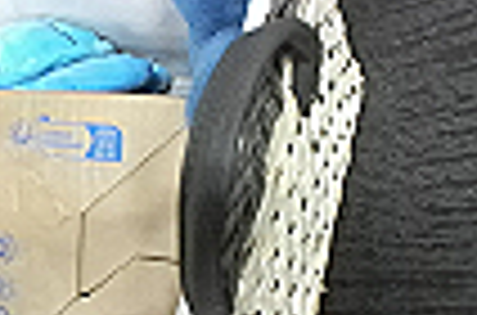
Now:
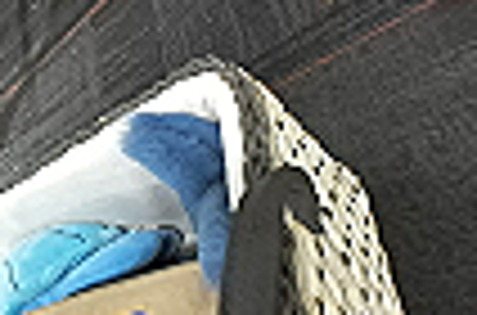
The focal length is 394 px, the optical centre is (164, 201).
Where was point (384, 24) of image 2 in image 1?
out of view
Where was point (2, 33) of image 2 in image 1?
out of view
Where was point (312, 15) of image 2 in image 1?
out of view
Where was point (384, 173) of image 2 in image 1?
hidden
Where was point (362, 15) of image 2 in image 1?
out of view
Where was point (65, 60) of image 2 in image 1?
out of view
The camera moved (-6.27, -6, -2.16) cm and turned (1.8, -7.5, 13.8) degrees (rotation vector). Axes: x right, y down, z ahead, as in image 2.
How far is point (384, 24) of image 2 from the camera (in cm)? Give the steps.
Same point in image 1: out of view, so can't triangulate
Estimated depth ≈ 34.9 cm
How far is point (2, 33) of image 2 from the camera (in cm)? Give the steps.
Same point in image 1: out of view, so can't triangulate
Estimated depth ≈ 86.2 cm
